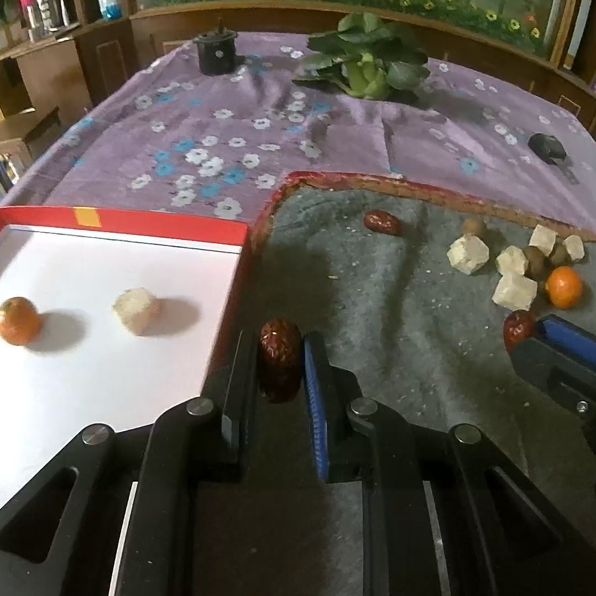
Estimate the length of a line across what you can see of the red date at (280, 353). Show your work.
Physical size ≈ 3.0 cm
Endpoints: (280, 318), (280, 403)
Size in pixels = 403 - 318 = 85 px
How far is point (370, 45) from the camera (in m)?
0.342
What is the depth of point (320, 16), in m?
1.010
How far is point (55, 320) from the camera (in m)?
0.195
